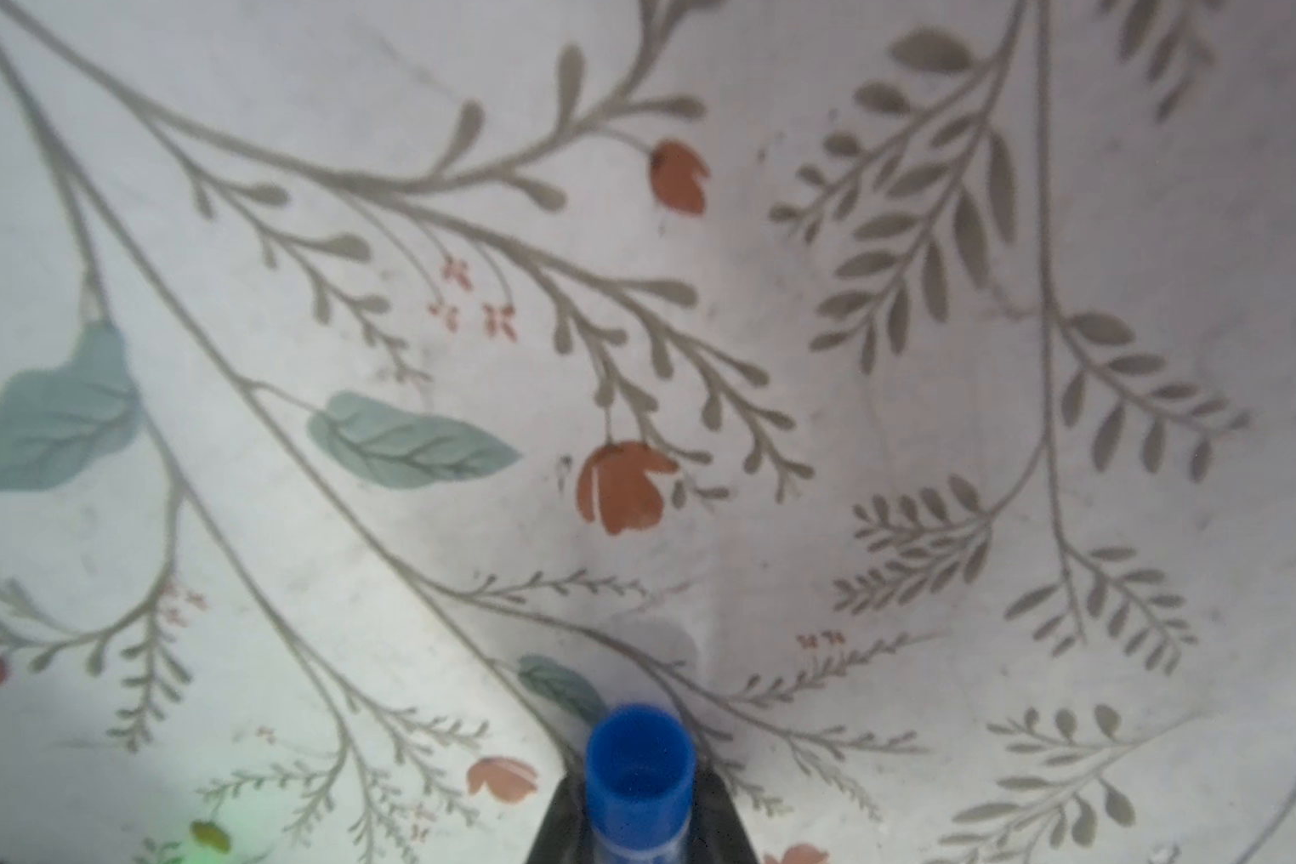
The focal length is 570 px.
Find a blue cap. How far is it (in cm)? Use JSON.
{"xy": [638, 756], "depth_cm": 8.4}
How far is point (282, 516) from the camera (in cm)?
7.4
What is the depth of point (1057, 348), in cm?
6.3
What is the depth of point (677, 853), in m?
0.08
